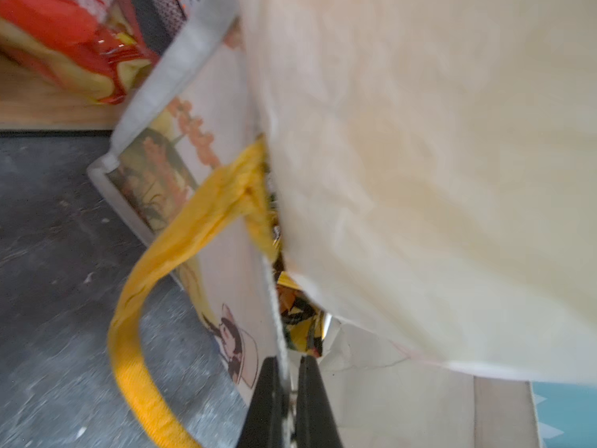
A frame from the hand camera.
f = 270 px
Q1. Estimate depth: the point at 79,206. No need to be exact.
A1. 21 cm

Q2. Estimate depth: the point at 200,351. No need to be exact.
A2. 24 cm

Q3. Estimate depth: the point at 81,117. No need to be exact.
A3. 22 cm

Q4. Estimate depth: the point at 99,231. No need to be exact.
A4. 21 cm

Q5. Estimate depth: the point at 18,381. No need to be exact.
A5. 16 cm

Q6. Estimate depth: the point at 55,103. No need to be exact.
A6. 21 cm

